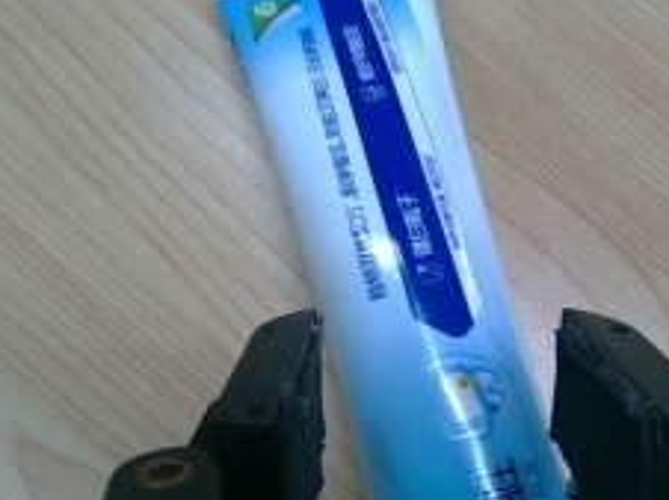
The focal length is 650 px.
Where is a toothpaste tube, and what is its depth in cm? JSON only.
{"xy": [335, 31], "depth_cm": 15.6}
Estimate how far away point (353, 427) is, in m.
0.141
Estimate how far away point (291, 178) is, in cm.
15.5
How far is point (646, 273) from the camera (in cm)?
15.6
